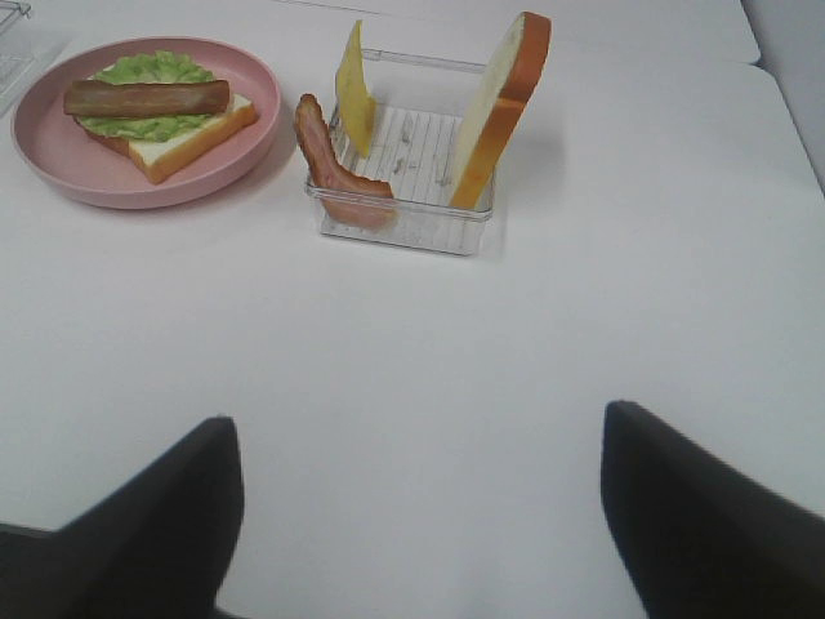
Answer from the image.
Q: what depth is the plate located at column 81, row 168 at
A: 505 mm.
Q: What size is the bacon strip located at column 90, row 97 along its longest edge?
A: 126 mm.
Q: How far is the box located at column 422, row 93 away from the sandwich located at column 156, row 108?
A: 223 mm.
